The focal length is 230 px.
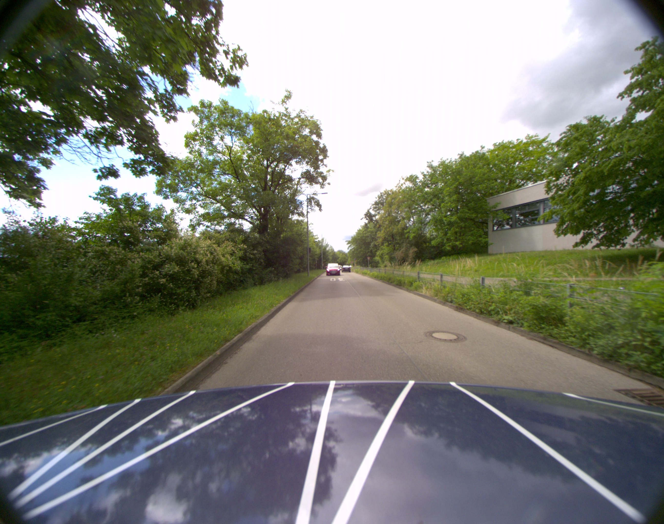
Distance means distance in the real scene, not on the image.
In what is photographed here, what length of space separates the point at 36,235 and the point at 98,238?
171 centimetres

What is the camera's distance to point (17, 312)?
3896 mm

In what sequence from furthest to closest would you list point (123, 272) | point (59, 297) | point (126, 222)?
1. point (126, 222)
2. point (123, 272)
3. point (59, 297)

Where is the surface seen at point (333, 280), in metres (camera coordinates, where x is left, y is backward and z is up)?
(0.02, -22.58, -1.50)

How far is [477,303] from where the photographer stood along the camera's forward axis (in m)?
6.40

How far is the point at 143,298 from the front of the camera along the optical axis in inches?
261

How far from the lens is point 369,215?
4435 centimetres

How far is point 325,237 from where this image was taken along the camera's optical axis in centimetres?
6050

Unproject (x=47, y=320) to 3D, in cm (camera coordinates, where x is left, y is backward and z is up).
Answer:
(521, -425, -103)

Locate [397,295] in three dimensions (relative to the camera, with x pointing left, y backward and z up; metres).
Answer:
(-3.12, -11.37, -1.50)

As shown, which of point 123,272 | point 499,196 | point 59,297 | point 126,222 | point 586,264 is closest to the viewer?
point 59,297

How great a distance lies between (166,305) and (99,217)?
4.76 metres

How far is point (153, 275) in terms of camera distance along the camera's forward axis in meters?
6.56

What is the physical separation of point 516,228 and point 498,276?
1579 centimetres

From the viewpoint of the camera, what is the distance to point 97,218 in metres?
7.94

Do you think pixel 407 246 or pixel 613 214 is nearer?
pixel 613 214

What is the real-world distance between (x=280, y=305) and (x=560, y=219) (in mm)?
16055

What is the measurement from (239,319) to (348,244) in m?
59.8

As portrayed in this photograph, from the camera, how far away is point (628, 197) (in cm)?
1169

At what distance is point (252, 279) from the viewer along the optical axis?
1331 centimetres

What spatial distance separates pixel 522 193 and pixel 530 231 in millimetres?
4439

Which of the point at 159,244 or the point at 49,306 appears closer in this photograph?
the point at 49,306

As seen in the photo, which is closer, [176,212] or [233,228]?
[233,228]
